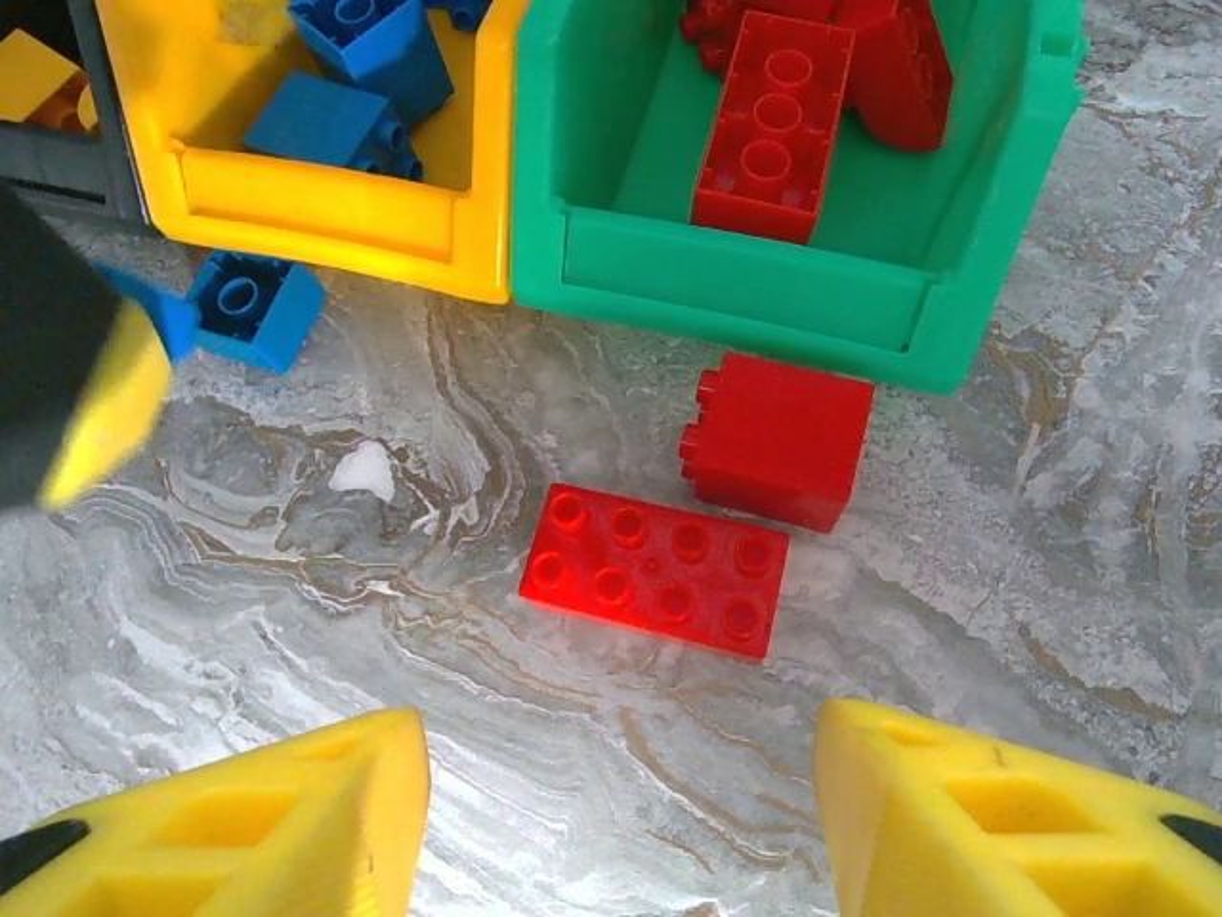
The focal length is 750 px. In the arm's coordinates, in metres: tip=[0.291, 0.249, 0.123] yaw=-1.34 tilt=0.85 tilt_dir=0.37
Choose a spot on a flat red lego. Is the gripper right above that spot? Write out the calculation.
Flat red lego: at (657, 568)
Where the gripper would land: (685, 756)
Error right in the picture: about -0.003 m
Error up in the picture: about 0.043 m
Picture right, in the arm's axes = (cos(yaw), sin(yaw)) = (cos(-1.34), sin(-1.34)) = (0.229, -0.973)
Picture up, in the arm's axes = (-sin(yaw), cos(yaw)) = (0.973, 0.229)
Move = error right * picture right + error up * picture up = -0.003 * (0.229, -0.973) + 0.043 * (0.973, 0.229) = (0.041, 0.013) m
Goal = tip + move = (0.291, 0.249) + (0.041, 0.013) = (0.332, 0.262) m
Distance to move = sqrt(0.041^2 + 0.013^2) = 0.043 m
Lined up (within 0.02 m)? 0.043 >= 0.02, so no
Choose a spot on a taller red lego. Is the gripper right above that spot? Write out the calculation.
Taller red lego: at (779, 440)
Where the gripper would land: (685, 756)
Error right in the picture: about 0.029 m
Error up in the picture: about 0.070 m
Picture right, in the arm's axes = (cos(yaw), sin(yaw)) = (cos(-1.34), sin(-1.34)) = (0.229, -0.973)
Picture up, in the arm's axes = (-sin(yaw), cos(yaw)) = (0.973, 0.229)
Move = error right * picture right + error up * picture up = 0.029 * (0.229, -0.973) + 0.070 * (0.973, 0.229) = (0.075, -0.012) m
Goal = tip + move = (0.291, 0.249) + (0.075, -0.012) = (0.366, 0.237) m
Distance to move = sqrt(0.075^2 + (-0.012)^2) = 0.076 m
Lined up (within 0.02 m)? 0.076 >= 0.02, so no
